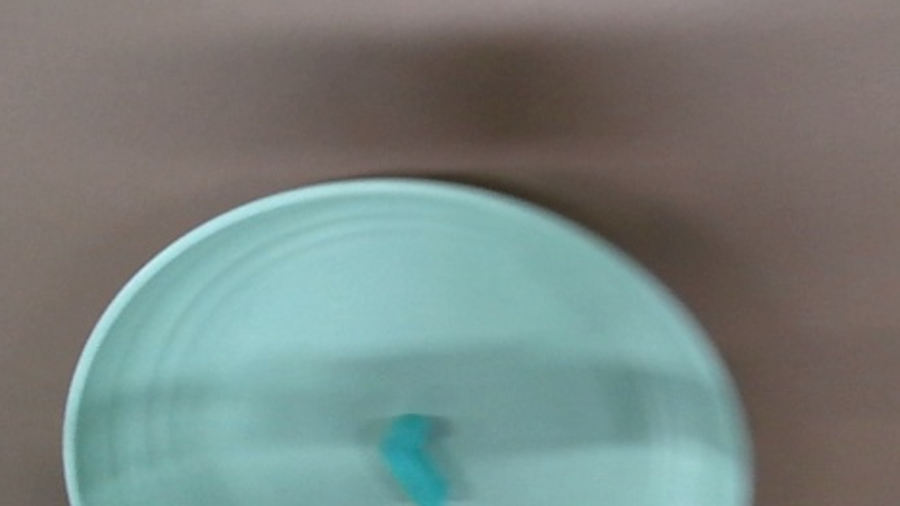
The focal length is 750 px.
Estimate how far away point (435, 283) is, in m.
0.213
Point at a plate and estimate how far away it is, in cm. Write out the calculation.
Position in the image: (285, 260)
Edge pixels: (62, 450), (750, 450)
Apparent size = 750 − 62 = 688 px
Physical size ≈ 19.3 cm
Distance = focal length × physical size ÷ apparent size = 750 × 19.3 ÷ 688 = 21.0 cm
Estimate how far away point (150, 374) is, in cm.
21.2
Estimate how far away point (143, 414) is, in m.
0.217
